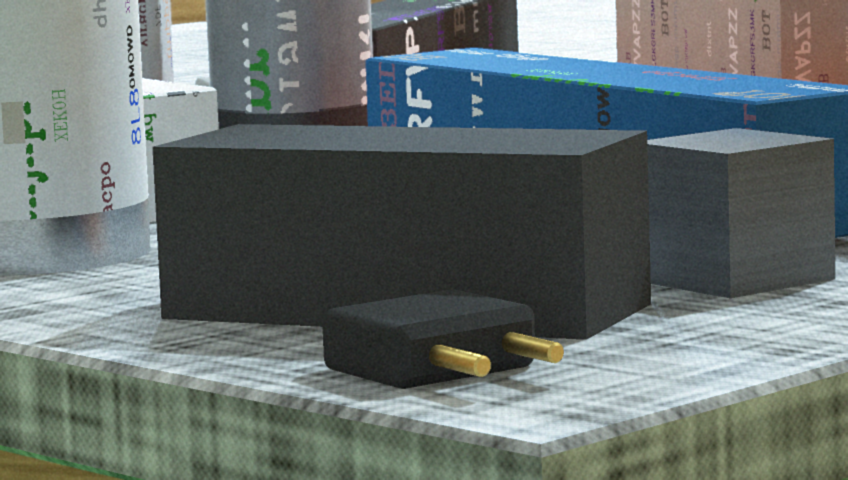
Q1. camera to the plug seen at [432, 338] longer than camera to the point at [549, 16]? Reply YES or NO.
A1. NO.

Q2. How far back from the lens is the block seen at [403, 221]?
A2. Around 25.0 inches.

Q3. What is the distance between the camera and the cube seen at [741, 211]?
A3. Around 26.1 inches.

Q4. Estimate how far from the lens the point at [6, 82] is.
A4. Around 28.6 inches.

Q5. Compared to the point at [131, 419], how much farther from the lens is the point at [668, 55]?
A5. Around 16.9 inches.

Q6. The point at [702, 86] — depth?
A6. Around 29.5 inches.

